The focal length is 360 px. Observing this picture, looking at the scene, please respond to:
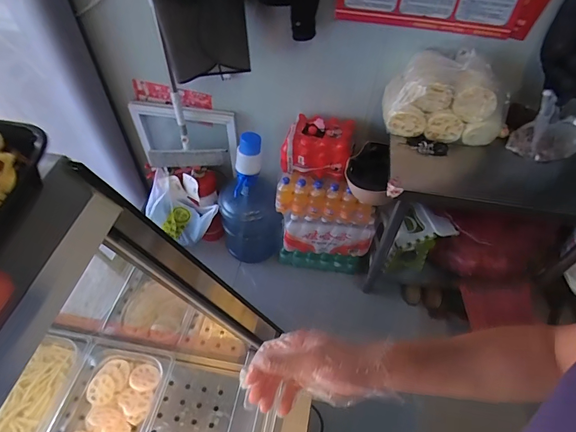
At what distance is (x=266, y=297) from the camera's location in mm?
1842

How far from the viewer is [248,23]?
3.527 ft

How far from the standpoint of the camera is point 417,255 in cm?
154.4

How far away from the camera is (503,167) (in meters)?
1.254

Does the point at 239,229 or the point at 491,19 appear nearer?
the point at 491,19

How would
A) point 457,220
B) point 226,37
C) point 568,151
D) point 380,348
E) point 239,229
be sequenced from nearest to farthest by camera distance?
1. point 380,348
2. point 226,37
3. point 568,151
4. point 457,220
5. point 239,229

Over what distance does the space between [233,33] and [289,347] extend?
95.1cm

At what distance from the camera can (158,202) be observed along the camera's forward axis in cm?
162.9

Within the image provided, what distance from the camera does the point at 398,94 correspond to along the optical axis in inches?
44.87

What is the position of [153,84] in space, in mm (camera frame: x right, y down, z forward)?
(-520, -509, 1449)

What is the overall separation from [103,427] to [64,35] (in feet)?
3.812

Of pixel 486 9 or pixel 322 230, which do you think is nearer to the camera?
pixel 486 9

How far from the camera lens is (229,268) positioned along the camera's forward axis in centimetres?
181.4

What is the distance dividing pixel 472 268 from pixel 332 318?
0.707m

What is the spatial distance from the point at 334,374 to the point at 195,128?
1279mm

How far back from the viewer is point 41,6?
111.4 centimetres

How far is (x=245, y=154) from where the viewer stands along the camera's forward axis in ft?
4.576

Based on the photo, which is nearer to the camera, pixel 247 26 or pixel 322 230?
pixel 247 26

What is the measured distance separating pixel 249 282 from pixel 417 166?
3.280ft

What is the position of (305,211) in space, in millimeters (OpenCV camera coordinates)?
(74, -18, 1474)

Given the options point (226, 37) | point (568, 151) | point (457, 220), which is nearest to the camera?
point (226, 37)

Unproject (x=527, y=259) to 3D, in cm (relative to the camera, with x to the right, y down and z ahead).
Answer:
(98.9, 18.0, 145.0)

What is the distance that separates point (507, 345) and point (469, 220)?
3.613ft
